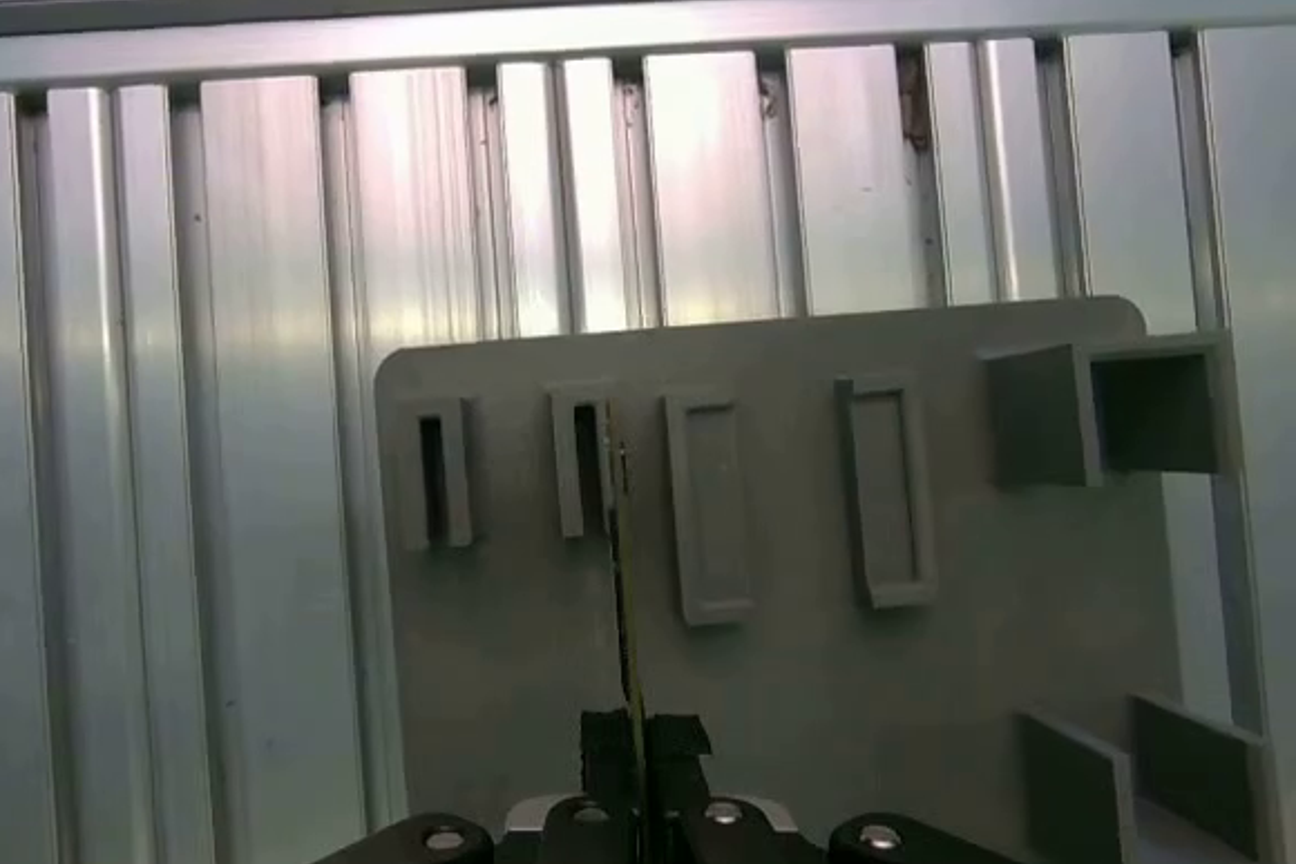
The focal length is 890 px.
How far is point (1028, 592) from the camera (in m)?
0.232
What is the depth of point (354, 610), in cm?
23.3
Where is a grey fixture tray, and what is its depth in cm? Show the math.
Position in the image: (903, 592)
Endpoints: (399, 654), (1171, 598)
Size in the image = √((1171 - 399)² + (654 - 598)²) = 774 px
Physical size ≈ 20.4 cm
Depth = focal length · physical size / size in the image = 890 · 20.4 / 774 = 23.5 cm
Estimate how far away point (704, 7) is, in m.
0.243
